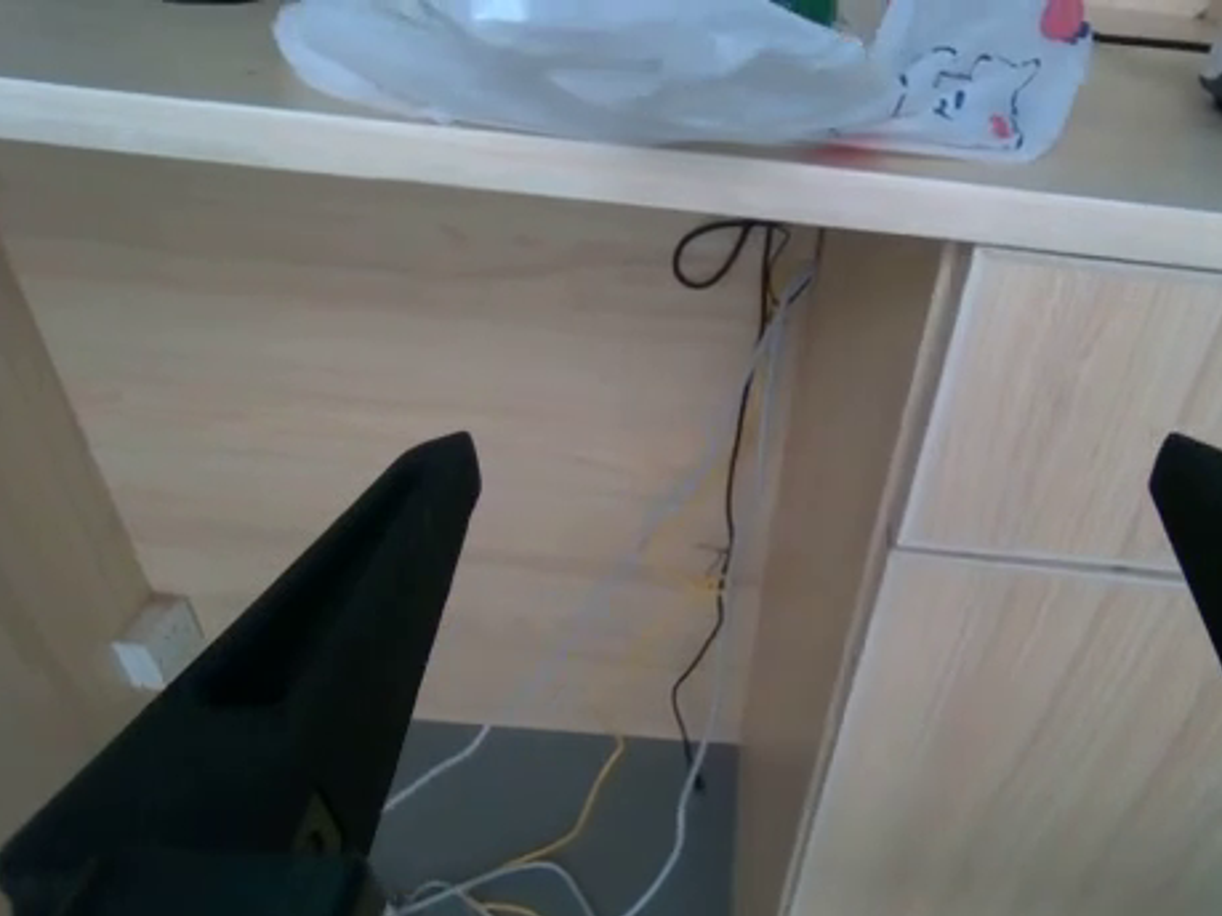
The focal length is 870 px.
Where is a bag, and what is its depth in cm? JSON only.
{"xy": [632, 70], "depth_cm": 20.5}
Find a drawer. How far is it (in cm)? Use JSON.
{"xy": [1106, 355], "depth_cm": 30.2}
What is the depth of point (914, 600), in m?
0.384
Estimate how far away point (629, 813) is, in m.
1.081
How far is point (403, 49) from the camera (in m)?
0.248
